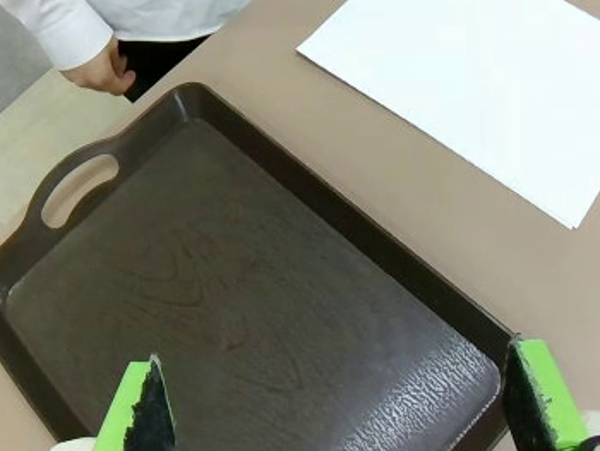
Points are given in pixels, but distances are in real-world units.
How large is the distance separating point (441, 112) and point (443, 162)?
4.8cm

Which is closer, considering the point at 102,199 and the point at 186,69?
the point at 102,199

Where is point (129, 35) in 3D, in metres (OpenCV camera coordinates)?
(-0.202, -0.222, 0.691)

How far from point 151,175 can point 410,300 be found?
0.241m

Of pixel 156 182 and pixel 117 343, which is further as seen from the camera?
pixel 156 182

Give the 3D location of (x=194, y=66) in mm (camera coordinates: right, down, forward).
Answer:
(-100, -150, 570)

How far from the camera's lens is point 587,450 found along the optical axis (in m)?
0.091

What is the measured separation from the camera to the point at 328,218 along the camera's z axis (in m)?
0.489

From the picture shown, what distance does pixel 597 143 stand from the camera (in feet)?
1.624

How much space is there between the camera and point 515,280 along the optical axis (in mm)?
461

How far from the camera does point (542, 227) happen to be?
474 mm

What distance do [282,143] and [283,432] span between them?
0.240 m

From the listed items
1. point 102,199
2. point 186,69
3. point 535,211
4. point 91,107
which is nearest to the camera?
point 535,211

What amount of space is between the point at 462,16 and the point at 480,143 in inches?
5.50

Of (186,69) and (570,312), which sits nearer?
(570,312)

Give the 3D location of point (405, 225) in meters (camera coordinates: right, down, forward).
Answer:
(0.083, 0.001, 0.489)

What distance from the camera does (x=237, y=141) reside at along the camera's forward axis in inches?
20.56

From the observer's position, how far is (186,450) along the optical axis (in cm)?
43.6

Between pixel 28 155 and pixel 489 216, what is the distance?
1.387 m

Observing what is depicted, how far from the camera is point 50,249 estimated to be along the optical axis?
50.9 cm

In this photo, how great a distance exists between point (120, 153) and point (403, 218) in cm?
24.8

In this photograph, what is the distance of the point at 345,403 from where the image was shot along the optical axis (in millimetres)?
438

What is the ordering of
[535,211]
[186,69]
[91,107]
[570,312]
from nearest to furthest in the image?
[570,312] → [535,211] → [186,69] → [91,107]
